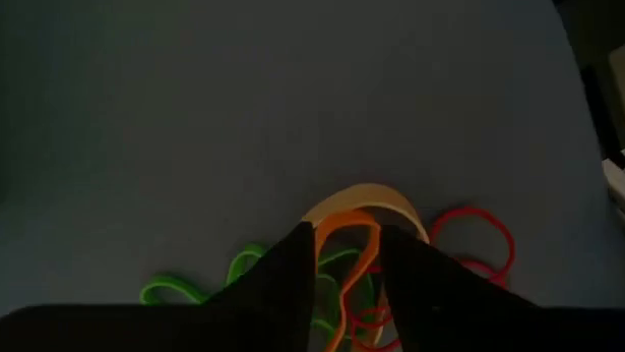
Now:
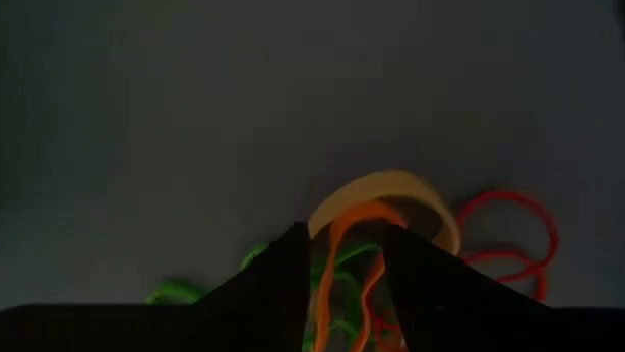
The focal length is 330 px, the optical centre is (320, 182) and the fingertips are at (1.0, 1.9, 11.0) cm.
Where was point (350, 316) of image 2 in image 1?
[329, 315]
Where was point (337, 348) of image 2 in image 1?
[315, 345]
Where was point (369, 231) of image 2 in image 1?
[348, 237]
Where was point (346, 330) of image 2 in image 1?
[325, 328]
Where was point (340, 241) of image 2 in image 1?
[322, 245]
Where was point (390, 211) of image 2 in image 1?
[370, 220]
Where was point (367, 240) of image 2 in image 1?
[347, 245]
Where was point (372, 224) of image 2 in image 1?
[352, 231]
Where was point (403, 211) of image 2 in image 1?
[379, 222]
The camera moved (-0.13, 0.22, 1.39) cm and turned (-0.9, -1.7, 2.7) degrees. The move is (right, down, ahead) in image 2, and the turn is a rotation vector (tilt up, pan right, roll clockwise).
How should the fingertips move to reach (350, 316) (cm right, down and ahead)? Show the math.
In image 1: (329, 315)
Lens distortion: small
Without the rotation = (329, 315) rotated by (0.9, 1.7, -2.7) degrees = (345, 308)
Disparity in y = 308 - 316 = -8 px, too small to triangulate
Depth by eye ≈ 12.5 cm
Right of the camera = (x - centre x) * depth / focal length = (350 - 320) * 12.5 / 330 = 1.1 cm
Down from the camera = (y - centre y) * depth / focal length = (316 - 182) * 12.5 / 330 = 5.1 cm
Offset = (right, down, depth) - fingertips = (1.1, 5.1, 12.5) - (1.0, 1.9, 11.0) = (0.1, 3.2, 1.5) cm
Between the fingers? no
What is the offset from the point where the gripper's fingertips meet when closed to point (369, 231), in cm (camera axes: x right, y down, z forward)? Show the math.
In image 1: (348, 237)
Lens distortion: small
Without the rotation = (348, 237) rotated by (0.9, 1.7, -2.7) degrees = (360, 230)
Disparity in x = 360 - 369 = -9 px, too small to triangulate
Depth by eye ≈ 11.6 cm
Right of the camera = (x - centre x) * depth / focal length = (369 - 320) * 11.6 / 330 = 1.7 cm
Down from the camera = (y - centre y) * depth / focal length = (231 - 182) * 11.6 / 330 = 1.7 cm
Offset = (right, down, depth) - fingertips = (1.7, 1.7, 11.6) - (1.0, 1.9, 11.0) = (0.7, -0.2, 0.6) cm
Between the fingers? maybe
